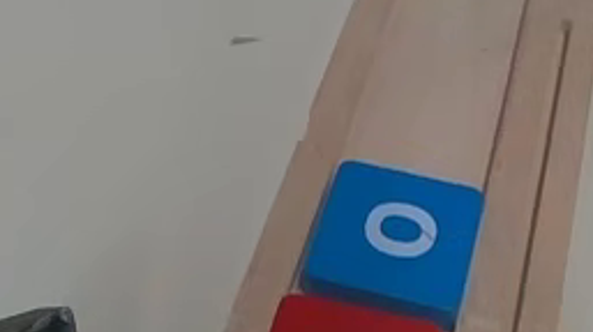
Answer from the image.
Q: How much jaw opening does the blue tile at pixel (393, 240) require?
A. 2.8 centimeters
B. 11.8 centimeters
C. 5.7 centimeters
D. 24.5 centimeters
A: A
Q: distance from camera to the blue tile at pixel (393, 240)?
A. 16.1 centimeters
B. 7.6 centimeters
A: A
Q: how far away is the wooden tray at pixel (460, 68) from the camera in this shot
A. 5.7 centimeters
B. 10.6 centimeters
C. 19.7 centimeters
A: C
